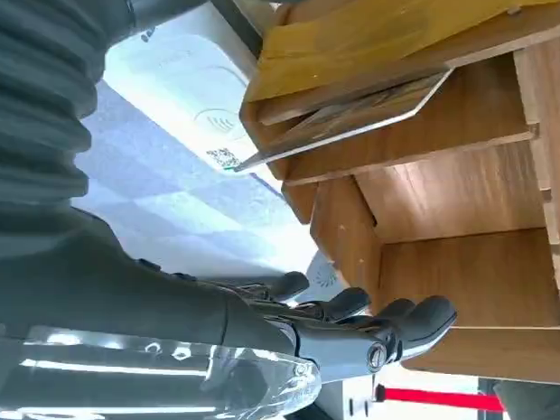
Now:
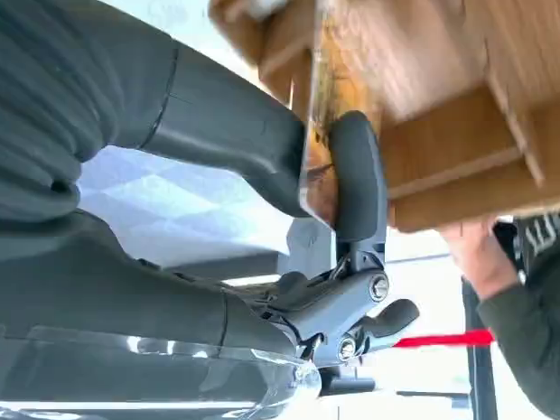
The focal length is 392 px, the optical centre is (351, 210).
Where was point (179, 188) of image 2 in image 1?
[207, 206]
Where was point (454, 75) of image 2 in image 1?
[498, 223]
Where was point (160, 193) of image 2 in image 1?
[188, 209]
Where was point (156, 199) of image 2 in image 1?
[184, 213]
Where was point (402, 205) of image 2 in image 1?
hidden
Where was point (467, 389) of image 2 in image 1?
out of view
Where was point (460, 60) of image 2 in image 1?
[506, 211]
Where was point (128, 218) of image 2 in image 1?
[155, 228]
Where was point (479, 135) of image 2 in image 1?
[519, 297]
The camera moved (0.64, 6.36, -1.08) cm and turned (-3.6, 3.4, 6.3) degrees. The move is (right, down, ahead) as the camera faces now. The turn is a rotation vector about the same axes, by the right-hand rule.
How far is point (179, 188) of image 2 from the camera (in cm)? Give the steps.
Same point in image 1: (207, 206)
Lens distortion: small
Without the rotation = (207, 206) rotated by (3.6, -3.4, -6.3) degrees = (179, 199)
Shift in y = 199 - 188 = 11 px
Pixels from centre = 199 - 210 = -11 px
Depth = (focal length · move down - pixels from centre · move ahead) / shift = (392 · 6.36 - (-11) · (-1.08)) / 11 = (2493.12 - 11.88) / 11 = 2481.24 / 11 = 225.6 cm
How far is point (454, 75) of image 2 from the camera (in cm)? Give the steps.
Same point in image 1: (498, 223)
Lens distortion: small
Without the rotation = (498, 223) rotated by (3.6, -3.4, -6.3) degrees = (471, 184)
Shift in y = 184 - 75 = 109 px
Pixels from centre = 184 - 210 = -26 px
Depth = (focal length · move down - pixels from centre · move ahead) / shift = (392 · 6.36 - (-26) · (-1.08)) / 109 = (2493.12 - 28.08) / 109 = 2465.04 / 109 = 22.6 cm
